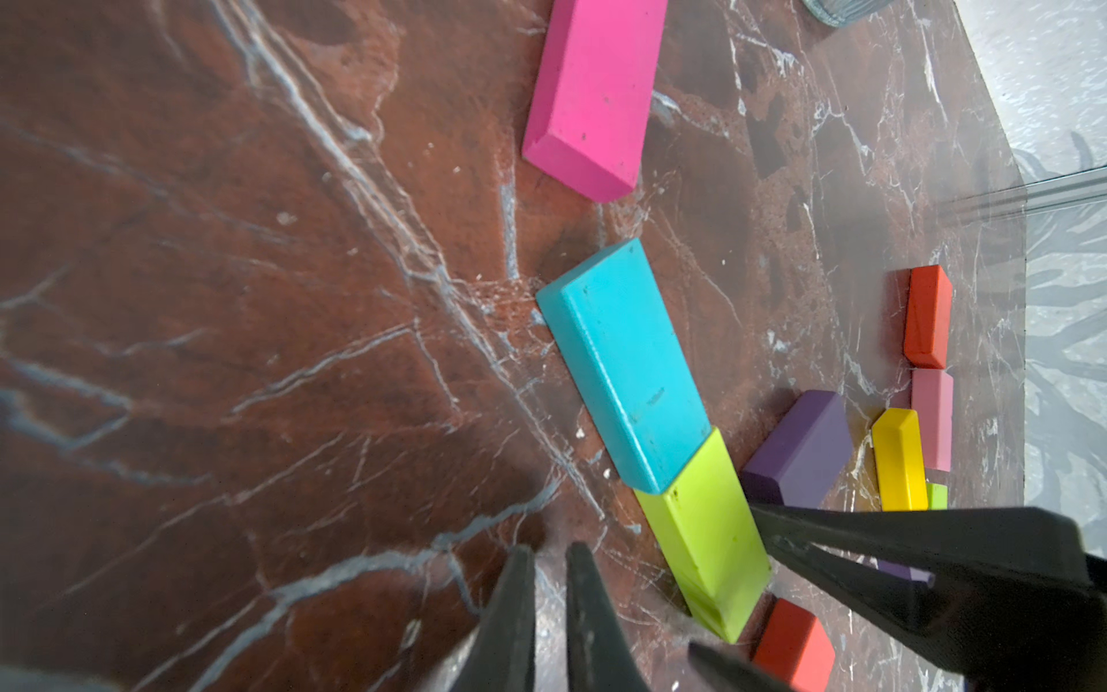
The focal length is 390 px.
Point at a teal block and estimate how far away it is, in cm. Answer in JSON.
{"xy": [605, 313], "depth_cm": 9.7}
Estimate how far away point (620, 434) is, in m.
0.103
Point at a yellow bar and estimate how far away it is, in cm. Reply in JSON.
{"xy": [897, 440], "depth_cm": 21.5}
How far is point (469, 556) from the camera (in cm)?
9.1
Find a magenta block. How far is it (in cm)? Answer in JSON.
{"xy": [594, 90], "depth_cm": 9.6}
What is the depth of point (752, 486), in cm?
15.0
